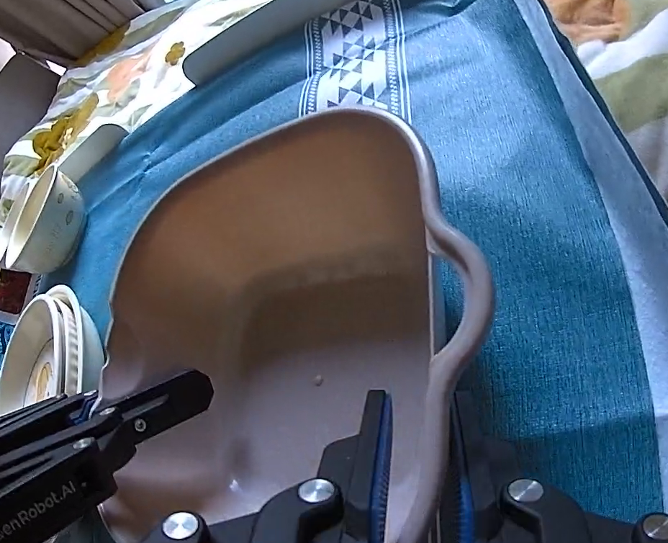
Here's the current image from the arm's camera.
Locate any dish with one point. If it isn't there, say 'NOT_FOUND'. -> <285, 250>
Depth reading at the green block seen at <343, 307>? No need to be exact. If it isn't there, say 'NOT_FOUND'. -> NOT_FOUND
